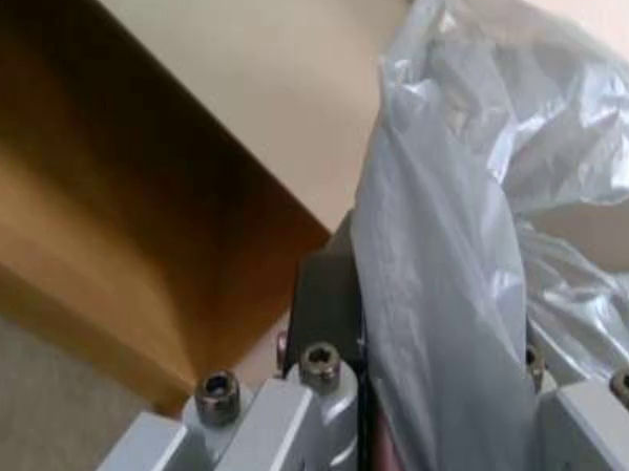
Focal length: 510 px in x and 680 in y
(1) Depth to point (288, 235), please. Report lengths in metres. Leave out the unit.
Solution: 0.532
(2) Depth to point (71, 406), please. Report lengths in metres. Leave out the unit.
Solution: 0.486
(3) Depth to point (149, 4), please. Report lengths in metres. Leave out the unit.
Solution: 0.302
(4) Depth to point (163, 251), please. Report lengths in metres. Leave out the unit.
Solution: 0.550
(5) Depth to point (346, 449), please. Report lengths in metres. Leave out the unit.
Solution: 0.097
